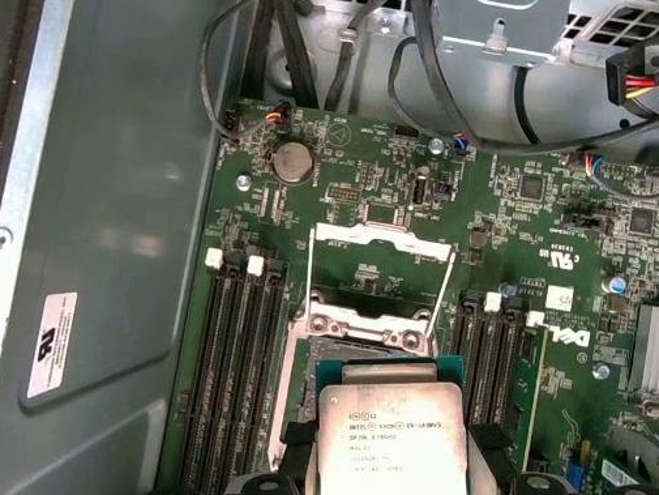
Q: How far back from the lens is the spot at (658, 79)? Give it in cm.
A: 18 centimetres
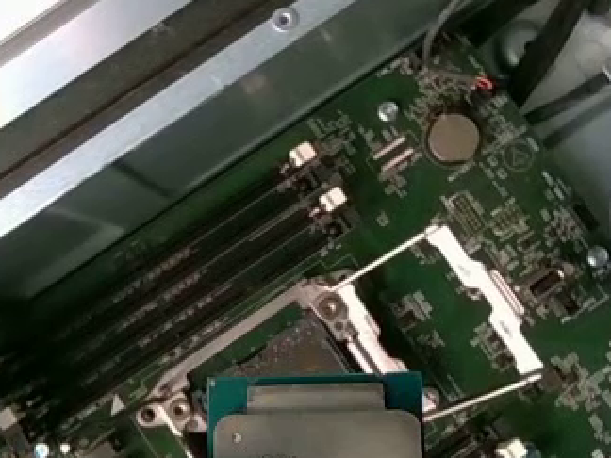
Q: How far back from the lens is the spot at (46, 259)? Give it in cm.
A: 27 centimetres
